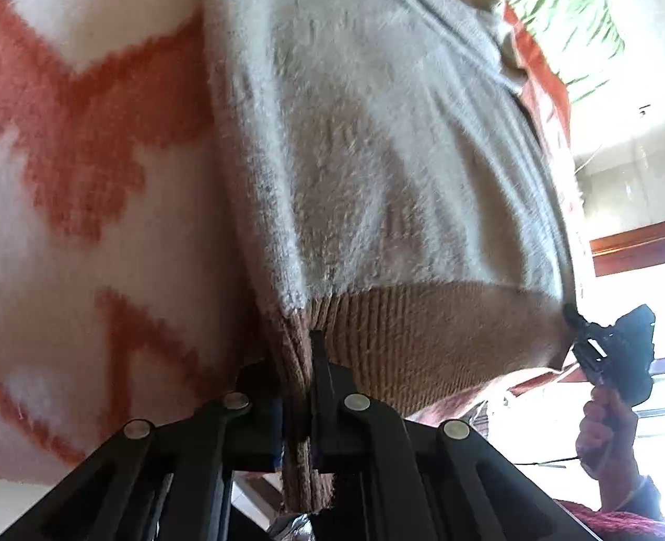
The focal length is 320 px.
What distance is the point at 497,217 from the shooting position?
236 mm

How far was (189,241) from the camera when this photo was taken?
4.09 inches

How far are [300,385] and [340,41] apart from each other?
18.6 cm

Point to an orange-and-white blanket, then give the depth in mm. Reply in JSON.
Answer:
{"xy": [41, 167], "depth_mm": 69}

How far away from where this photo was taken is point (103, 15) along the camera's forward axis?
3.10 inches

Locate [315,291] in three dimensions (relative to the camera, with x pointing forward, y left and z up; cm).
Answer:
(12.7, 0.7, -0.8)

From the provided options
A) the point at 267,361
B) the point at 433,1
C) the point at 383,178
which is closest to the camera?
the point at 267,361

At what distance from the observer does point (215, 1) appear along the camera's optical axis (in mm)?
94

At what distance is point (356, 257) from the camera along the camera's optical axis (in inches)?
5.42

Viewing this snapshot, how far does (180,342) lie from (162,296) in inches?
0.68

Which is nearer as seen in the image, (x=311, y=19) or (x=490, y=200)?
(x=311, y=19)

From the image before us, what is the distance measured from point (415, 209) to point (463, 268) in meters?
0.05

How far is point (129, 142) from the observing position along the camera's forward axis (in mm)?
91

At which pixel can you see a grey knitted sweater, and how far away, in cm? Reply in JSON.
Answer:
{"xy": [381, 141], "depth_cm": 15.6}

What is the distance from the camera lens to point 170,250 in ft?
0.33

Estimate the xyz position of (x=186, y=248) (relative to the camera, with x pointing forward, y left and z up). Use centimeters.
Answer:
(10.3, 5.0, 0.7)

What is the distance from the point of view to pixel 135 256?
9.2cm

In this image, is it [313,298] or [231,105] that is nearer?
[231,105]
